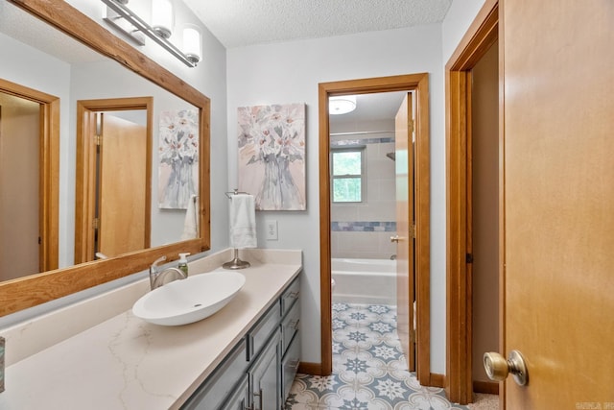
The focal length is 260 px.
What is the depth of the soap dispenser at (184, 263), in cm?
126.1
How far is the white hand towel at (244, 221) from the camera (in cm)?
174.1
